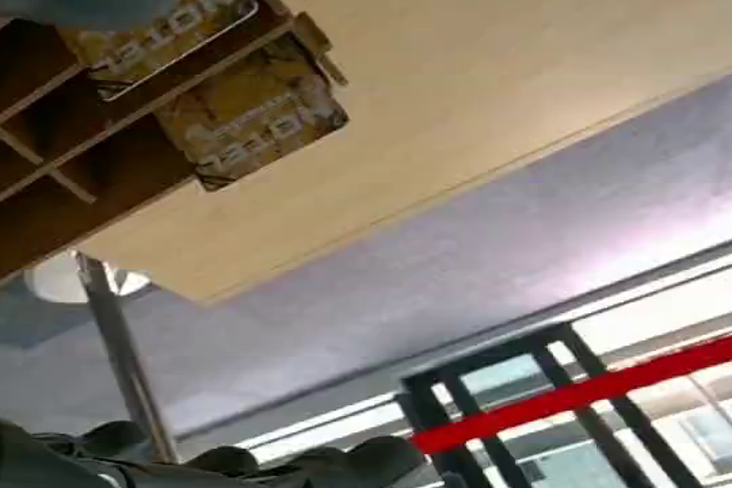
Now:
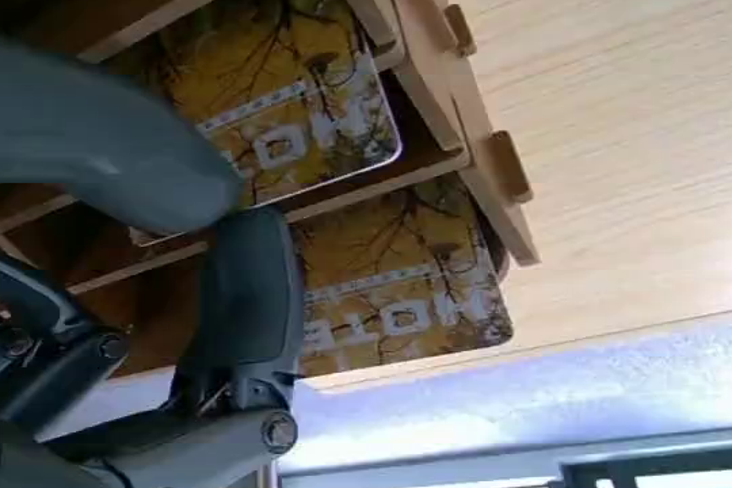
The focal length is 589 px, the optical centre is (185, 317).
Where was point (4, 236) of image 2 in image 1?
[1, 133]
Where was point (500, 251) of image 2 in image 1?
[326, 75]
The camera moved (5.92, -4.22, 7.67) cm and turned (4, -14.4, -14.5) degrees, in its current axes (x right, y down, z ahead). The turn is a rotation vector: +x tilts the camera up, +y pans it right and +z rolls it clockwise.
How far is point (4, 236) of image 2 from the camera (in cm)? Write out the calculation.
Match in image 1: (1, 133)
Lens distortion: small
Without the rotation = (1, 133) rotated by (-4, 14.4, 14.5) degrees = (199, 163)
Shift in x = 199 − 4 = 195 px
Pixels from centre = 199 − 185 = 14 px
Depth = (focal length × move right − pixels from centre × move ahead) / shift = (589 × 5.92 − 14 × 7.67) / 195 = (3486.88 − 107.38) / 195 = 3379.5 / 195 = 17.3 cm
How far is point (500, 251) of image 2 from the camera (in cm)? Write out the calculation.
Match in image 1: (326, 75)
Lens distortion: small
Without the rotation = (326, 75) rotated by (-4, 14.4, 14.5) degrees = (548, 163)
Shift in y = 163 − 251 = -88 px
Pixels from centre = 163 − 317 = -154 px
Depth = (focal length × move down − pixels from centre × move ahead) / shift = (589 × (-4.22) − (-154) × 7.67) / (-88) = (-2485.58 − (-1181.18)) / (-88) = -1304.4 / (-88) = 14.8 cm
